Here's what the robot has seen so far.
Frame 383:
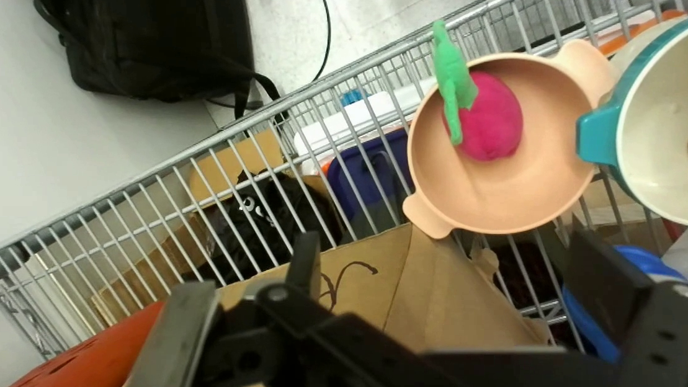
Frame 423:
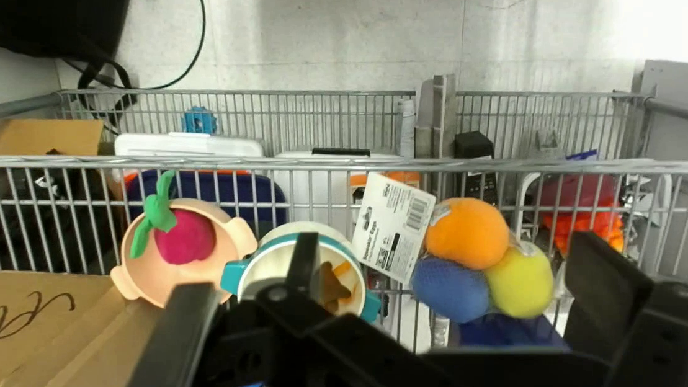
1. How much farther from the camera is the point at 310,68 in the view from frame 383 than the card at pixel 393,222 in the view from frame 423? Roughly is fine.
24 inches
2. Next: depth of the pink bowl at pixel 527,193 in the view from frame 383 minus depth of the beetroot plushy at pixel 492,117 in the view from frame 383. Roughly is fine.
~2 inches
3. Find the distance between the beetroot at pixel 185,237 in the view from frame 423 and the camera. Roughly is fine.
~17 inches
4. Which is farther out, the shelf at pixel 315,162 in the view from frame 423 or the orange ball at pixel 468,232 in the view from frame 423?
The shelf
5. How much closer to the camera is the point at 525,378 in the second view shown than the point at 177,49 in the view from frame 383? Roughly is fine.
29 inches
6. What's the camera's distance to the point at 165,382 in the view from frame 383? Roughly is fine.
~3 inches
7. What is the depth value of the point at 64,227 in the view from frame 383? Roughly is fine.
~20 inches
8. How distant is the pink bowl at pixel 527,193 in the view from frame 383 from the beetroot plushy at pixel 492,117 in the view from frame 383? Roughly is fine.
~3 inches
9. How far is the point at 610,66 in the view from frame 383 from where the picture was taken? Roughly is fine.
~10 inches
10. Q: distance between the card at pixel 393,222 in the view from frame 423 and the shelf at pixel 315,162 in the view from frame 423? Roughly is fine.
~4 inches
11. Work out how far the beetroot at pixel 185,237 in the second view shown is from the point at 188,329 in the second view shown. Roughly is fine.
~14 inches
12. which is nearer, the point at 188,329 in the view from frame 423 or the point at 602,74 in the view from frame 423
The point at 188,329 in the view from frame 423
